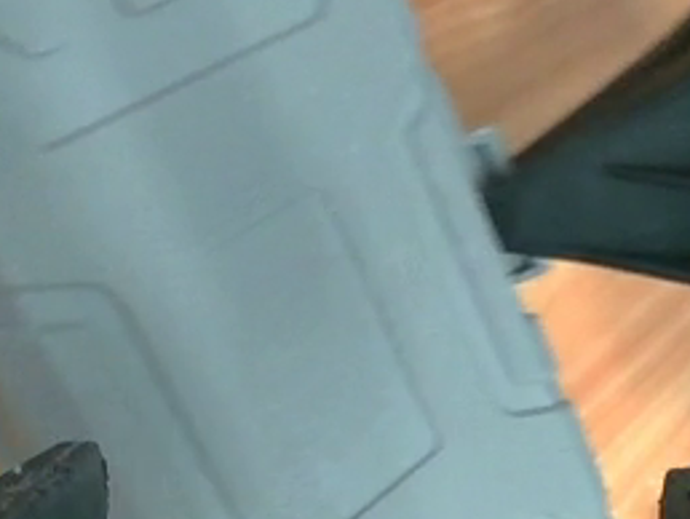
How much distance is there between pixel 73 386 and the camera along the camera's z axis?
181 millimetres

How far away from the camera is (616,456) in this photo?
336 mm

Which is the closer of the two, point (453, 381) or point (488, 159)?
point (453, 381)

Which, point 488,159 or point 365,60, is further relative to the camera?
point 488,159

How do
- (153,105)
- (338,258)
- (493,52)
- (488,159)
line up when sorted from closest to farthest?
(153,105)
(338,258)
(488,159)
(493,52)

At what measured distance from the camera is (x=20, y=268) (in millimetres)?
177

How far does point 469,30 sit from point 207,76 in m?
0.128

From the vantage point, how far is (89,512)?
140 mm

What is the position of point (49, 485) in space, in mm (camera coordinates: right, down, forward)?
(-36, 27, 125)

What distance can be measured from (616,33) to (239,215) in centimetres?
19.2

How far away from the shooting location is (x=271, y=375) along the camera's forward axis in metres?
0.205

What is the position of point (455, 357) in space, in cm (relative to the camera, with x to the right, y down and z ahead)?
(2.5, 2.2, 23.2)

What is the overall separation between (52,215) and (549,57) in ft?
0.631

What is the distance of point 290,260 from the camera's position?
0.208 meters

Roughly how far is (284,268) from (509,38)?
14.3 centimetres

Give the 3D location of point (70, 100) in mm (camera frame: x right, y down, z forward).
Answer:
(-47, -27, 184)

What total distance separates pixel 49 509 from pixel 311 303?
0.093 metres

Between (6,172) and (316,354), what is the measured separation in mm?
70

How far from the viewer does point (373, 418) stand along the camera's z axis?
0.218 m

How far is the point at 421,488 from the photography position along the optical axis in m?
0.225

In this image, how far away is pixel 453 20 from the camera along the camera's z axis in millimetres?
305

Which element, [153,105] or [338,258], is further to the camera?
[338,258]

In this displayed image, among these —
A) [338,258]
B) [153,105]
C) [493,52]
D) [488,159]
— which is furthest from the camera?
[493,52]
